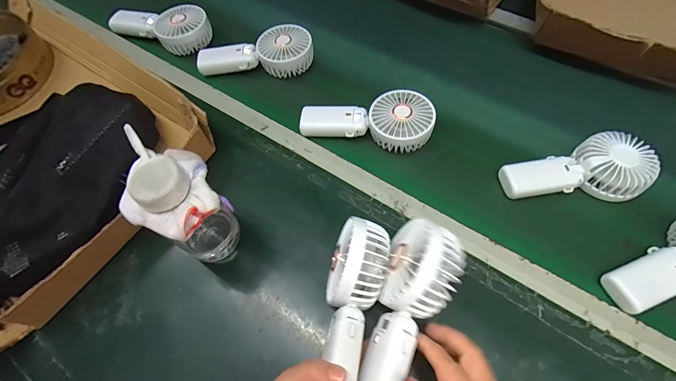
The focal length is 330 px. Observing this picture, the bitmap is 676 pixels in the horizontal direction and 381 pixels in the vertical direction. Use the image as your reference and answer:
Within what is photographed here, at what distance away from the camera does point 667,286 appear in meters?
0.343

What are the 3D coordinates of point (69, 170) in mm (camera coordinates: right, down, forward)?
(-313, -23, 383)

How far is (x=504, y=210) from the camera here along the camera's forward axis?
42.1 cm

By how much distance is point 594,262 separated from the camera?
0.380m

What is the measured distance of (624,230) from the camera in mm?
396

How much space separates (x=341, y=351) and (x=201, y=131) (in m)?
0.308

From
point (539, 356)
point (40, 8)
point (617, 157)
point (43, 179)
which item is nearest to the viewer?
point (539, 356)

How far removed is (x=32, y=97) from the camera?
1.645 feet

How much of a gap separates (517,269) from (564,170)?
0.471 ft

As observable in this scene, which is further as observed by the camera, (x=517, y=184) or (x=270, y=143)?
(x=270, y=143)

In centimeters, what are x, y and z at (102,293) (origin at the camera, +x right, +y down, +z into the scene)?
(-26.5, 11.6, 36.9)

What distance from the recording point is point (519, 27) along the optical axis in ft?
1.924

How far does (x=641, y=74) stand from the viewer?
0.524 metres

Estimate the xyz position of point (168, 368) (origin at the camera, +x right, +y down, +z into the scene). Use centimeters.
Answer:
(-17.2, 18.1, 33.4)

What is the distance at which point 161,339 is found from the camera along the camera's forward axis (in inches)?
13.54

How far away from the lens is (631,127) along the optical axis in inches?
18.77

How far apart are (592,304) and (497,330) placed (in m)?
0.116

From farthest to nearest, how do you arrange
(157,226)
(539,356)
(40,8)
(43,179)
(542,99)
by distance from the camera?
1. (40,8)
2. (542,99)
3. (43,179)
4. (539,356)
5. (157,226)

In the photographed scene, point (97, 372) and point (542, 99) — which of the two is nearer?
point (97, 372)

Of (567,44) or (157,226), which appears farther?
(567,44)

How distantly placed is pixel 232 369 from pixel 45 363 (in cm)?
19.1

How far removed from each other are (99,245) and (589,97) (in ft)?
2.307

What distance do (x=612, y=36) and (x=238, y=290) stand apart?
2.112ft
